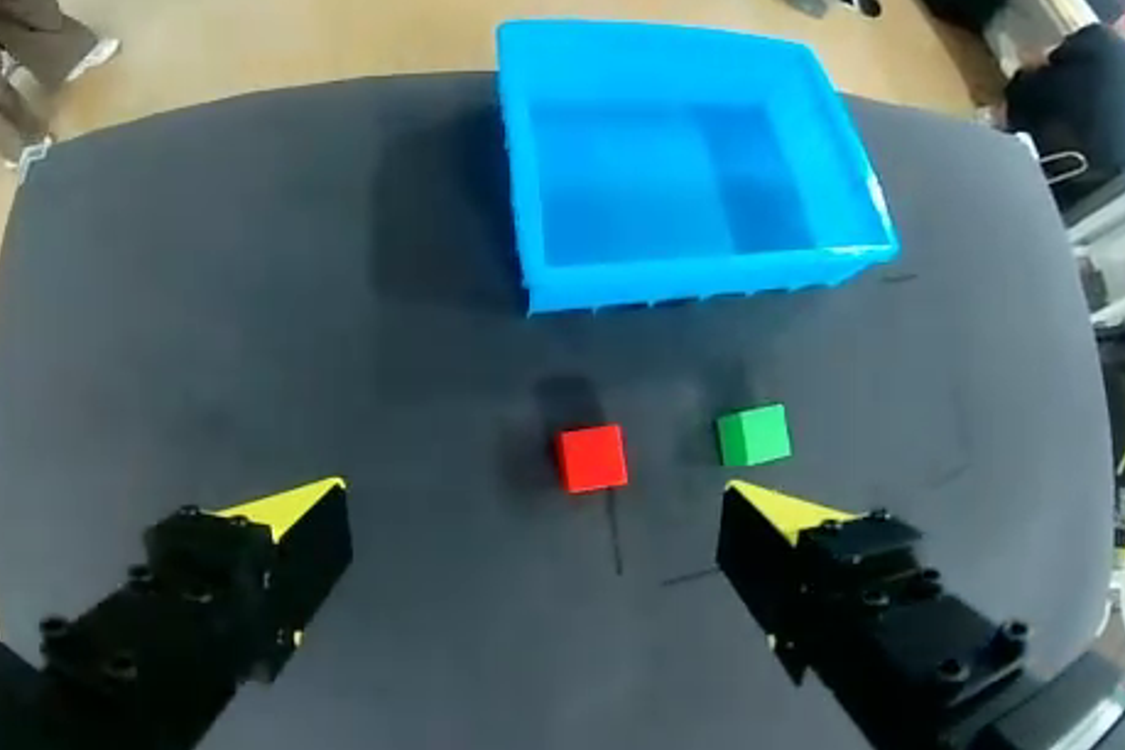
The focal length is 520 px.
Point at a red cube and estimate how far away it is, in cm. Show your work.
Pixel: (589, 459)
Endpoints: (556, 466), (626, 453)
Span in the image = √((626 - 556)² + (466 - 453)²) = 71 px
Real span ≈ 3.5 cm
Distance = focal length · real span / span in the image = 520 · 3.5 / 71 = 25.6 cm
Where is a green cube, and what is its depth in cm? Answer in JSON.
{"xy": [753, 432], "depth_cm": 25.4}
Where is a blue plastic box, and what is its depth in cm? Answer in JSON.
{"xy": [687, 175], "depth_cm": 33.2}
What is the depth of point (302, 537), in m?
0.082
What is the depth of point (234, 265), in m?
0.281
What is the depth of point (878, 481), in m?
0.278
